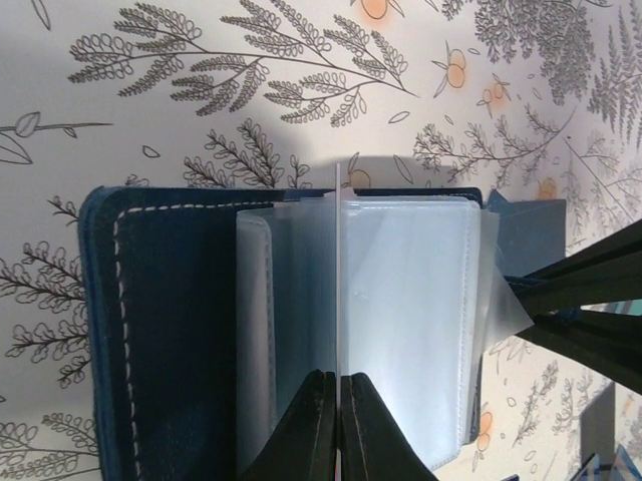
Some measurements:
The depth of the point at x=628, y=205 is 28.8 cm.
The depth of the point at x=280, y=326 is 11.5 cm.
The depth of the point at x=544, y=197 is 22.1 cm.
